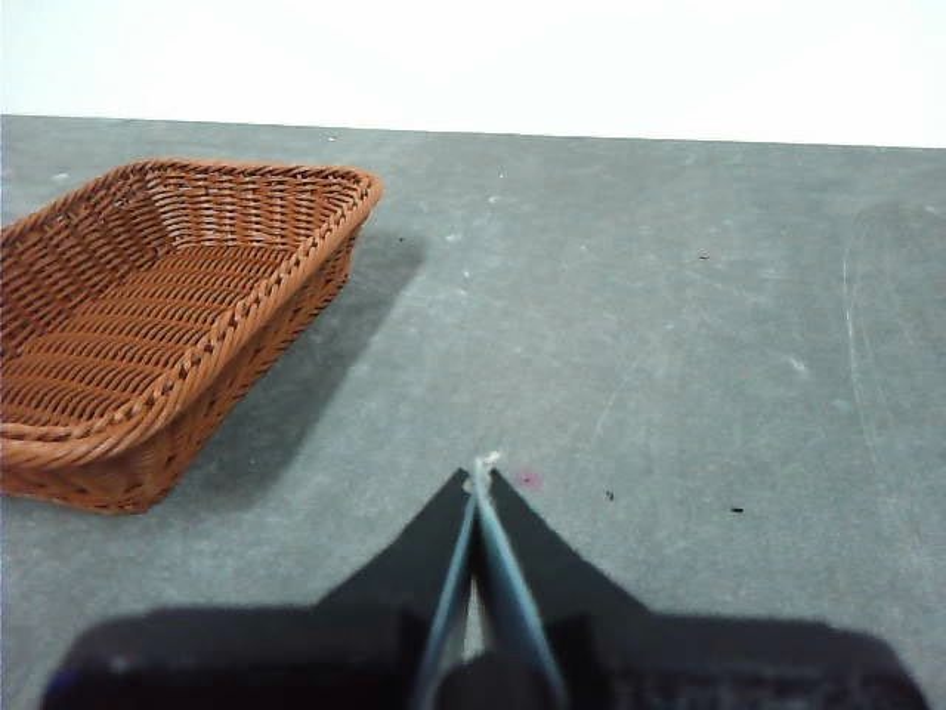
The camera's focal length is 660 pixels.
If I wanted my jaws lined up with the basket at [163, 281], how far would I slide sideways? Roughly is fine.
left by 8 in
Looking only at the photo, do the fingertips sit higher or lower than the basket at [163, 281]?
lower
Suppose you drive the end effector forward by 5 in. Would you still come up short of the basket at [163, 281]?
yep
